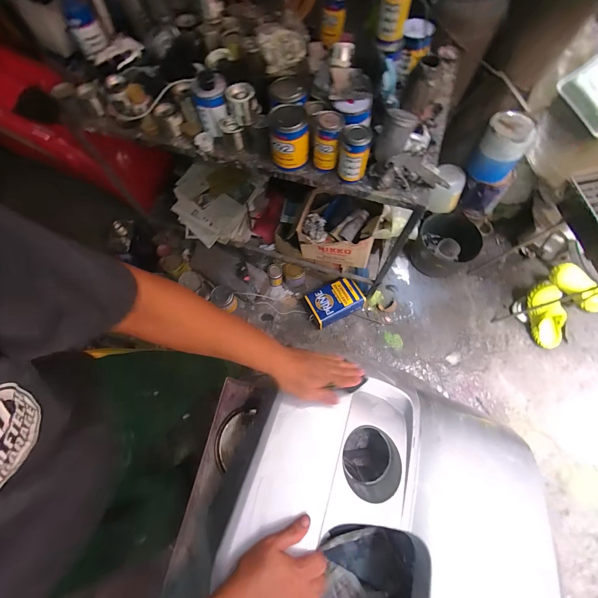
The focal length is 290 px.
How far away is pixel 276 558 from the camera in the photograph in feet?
1.226

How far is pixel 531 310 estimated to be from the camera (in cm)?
130.4

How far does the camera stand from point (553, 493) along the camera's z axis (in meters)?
1.169

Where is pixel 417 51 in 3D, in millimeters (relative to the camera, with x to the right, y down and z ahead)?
(345, -719, 830)

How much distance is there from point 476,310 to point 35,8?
250.7 cm

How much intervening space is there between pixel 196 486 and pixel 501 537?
577 mm

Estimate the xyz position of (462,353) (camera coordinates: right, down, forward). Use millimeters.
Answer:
(788, 264, 1374)

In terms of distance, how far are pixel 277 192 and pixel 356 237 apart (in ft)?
1.756

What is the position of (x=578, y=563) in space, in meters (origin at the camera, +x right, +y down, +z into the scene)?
(1.075, 1.019, 1.101)

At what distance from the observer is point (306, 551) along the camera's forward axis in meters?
0.403

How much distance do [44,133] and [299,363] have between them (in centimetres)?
165.3

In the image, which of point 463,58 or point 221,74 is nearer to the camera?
point 221,74

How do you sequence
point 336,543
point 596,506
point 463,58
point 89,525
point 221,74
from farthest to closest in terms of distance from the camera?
point 596,506, point 463,58, point 221,74, point 336,543, point 89,525

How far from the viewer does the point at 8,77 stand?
1.186 metres

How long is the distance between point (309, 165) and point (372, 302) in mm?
823

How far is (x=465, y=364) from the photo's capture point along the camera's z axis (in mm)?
1353

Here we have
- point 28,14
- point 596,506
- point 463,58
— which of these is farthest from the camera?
point 28,14

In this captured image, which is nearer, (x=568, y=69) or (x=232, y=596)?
(x=232, y=596)

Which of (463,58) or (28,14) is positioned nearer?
(463,58)

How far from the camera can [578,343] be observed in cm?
135.2

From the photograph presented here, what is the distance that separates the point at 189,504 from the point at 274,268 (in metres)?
1.021

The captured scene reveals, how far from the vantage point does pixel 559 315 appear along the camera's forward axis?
1262mm

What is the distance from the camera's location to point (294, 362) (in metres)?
0.491
